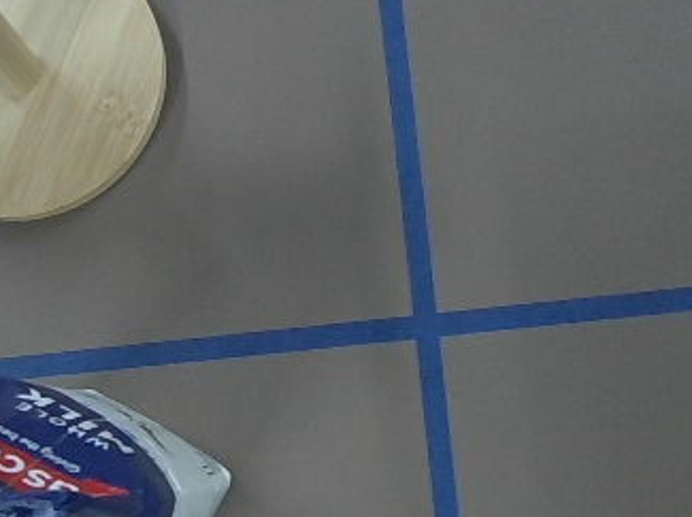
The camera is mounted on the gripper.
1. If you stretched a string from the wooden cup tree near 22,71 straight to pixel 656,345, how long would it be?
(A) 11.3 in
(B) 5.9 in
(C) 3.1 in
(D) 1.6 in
A
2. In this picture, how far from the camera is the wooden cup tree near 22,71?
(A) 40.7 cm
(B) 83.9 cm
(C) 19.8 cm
A
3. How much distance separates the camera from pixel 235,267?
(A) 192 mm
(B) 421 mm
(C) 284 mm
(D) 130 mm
B
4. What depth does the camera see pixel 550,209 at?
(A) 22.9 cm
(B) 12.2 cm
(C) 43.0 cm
C
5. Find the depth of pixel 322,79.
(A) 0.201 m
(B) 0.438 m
B
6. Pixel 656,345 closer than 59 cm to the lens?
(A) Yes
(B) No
A
